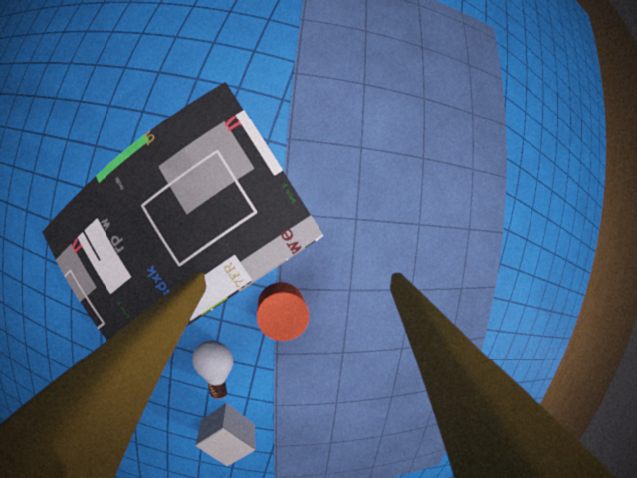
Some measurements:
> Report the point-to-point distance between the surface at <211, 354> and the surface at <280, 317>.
5.5 cm
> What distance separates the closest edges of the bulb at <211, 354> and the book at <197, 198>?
1.8 cm
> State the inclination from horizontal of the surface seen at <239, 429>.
90°
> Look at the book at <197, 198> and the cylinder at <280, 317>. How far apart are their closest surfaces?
1.3 cm
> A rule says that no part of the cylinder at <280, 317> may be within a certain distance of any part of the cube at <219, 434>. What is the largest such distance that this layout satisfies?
8.5 cm
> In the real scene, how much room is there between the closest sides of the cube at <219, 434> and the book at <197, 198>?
7.7 cm
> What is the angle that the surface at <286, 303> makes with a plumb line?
90°
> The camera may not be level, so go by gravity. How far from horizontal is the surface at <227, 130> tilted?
0°
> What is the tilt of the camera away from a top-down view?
12°
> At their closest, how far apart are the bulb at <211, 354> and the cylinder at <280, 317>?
3.2 cm
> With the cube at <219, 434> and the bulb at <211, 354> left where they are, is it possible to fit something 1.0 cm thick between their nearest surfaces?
Yes
